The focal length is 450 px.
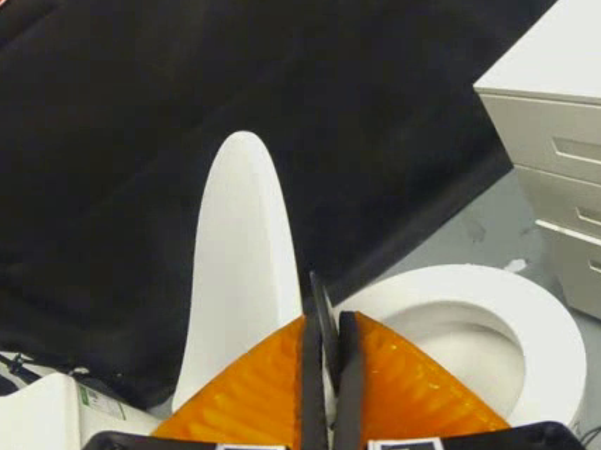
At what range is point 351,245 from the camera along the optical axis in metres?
1.50

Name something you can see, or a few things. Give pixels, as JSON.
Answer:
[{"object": "open seat", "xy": [494, 342]}, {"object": "toilet lid", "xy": [242, 256]}]

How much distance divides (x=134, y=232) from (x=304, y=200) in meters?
0.49

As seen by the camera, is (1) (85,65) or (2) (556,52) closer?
(2) (556,52)

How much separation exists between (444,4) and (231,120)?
2.430 ft

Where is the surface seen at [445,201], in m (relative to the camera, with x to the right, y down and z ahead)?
(0.517, -0.082, 1.574)

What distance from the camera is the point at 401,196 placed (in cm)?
146.9

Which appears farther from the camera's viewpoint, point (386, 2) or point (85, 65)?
point (386, 2)

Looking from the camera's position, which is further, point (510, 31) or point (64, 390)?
point (510, 31)

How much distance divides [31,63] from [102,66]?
167 millimetres

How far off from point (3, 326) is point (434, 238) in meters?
1.52

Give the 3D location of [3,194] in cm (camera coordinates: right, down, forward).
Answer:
(-70.8, -3.5, 91.5)

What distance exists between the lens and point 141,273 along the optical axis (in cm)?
119.3

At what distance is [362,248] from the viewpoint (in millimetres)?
1523

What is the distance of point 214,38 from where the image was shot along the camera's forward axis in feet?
3.12

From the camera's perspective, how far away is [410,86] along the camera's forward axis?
4.072 feet

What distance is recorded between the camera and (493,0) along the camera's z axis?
3.807 feet

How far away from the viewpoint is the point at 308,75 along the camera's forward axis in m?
1.10
